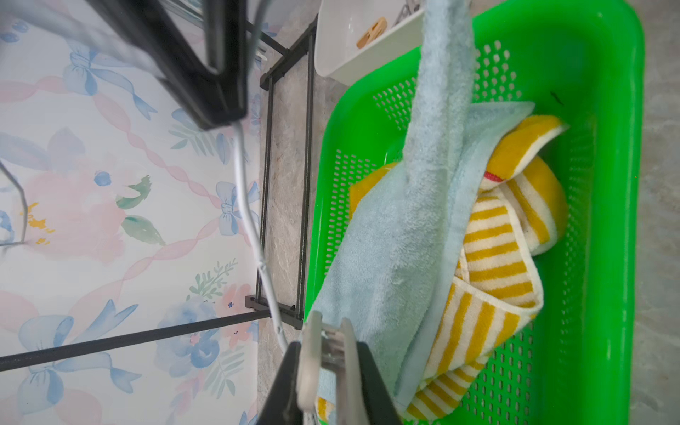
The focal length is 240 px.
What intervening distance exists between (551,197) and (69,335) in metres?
0.732

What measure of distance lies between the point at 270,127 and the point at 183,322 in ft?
1.628

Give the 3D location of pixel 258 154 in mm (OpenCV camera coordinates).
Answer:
(-239, -179, 736)

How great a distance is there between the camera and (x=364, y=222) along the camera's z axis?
0.854ft

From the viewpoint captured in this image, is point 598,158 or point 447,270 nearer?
point 598,158

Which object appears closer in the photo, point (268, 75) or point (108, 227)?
point (108, 227)

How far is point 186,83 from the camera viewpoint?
0.076 m

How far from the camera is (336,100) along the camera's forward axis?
466 mm

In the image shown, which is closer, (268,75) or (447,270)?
(447,270)

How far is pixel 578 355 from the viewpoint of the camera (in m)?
0.141

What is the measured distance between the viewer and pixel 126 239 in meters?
0.508

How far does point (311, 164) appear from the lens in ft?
1.655

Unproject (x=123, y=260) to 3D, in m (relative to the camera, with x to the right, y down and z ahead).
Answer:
(-0.443, 0.086, 0.498)

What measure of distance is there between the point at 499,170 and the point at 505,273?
7.9 cm

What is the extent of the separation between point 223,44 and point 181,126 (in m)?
0.669

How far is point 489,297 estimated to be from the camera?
186 millimetres

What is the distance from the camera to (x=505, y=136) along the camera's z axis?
0.654ft
